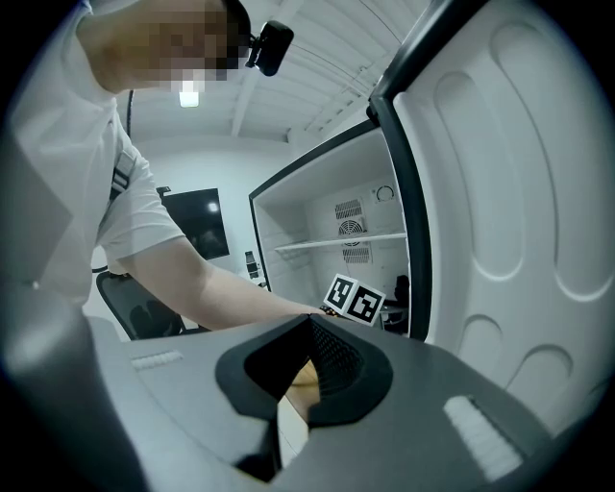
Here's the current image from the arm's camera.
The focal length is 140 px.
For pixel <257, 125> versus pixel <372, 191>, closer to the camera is pixel <372, 191>.
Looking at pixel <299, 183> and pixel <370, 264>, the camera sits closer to pixel <299, 183>.
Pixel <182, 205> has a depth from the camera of 113.6 centimeters.
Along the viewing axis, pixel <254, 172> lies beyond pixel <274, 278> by 148.4 centimeters.
